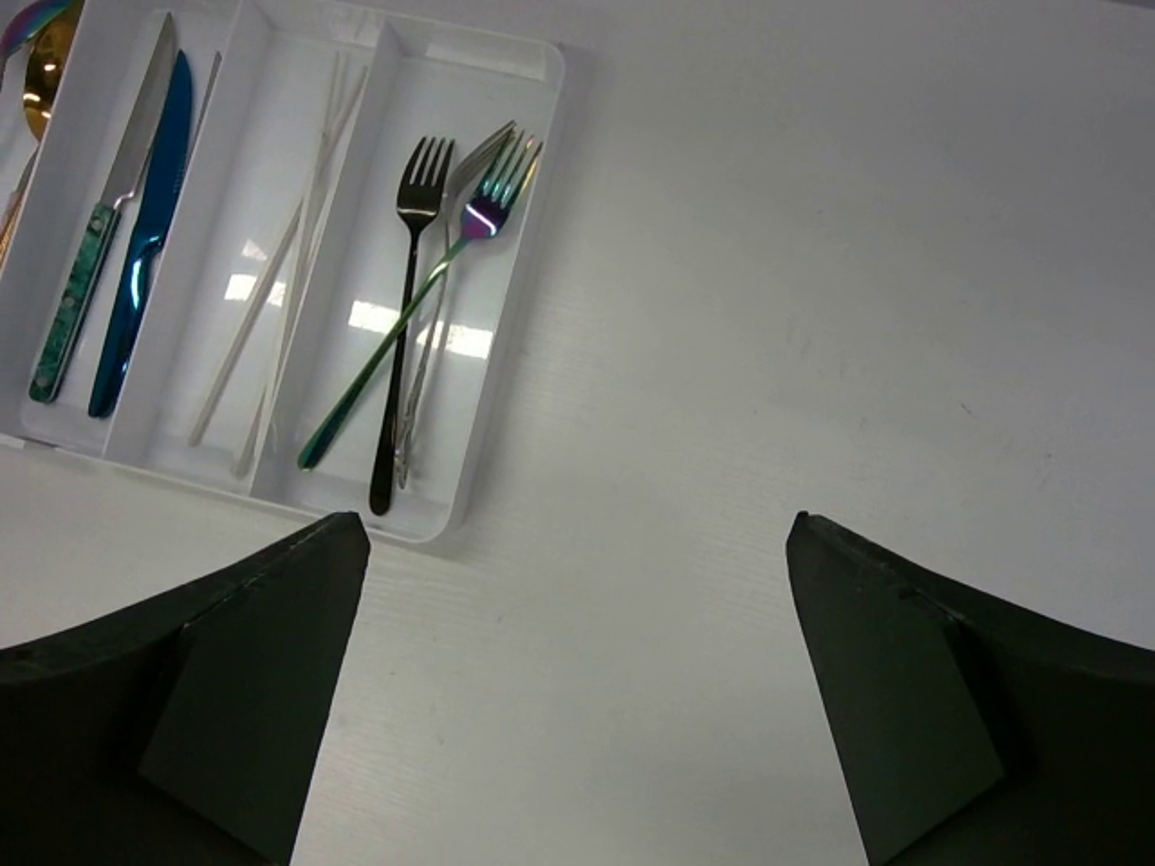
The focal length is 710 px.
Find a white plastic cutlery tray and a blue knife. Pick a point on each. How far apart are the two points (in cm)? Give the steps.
White plastic cutlery tray: at (443, 80), depth ~ 39.8 cm
Blue knife: at (170, 145), depth ~ 40.0 cm
Gap in the image plane ~ 16.0 cm
Depth gap = 40.0 - 39.8 = 0.2 cm
Straight-line distance = sqrt(gap in the image plane**2 + depth gap**2) = sqrt(16.0**2 + 0.2**2) = 16.0 cm
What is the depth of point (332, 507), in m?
0.377
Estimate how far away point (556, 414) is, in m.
0.378
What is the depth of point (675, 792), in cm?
35.5
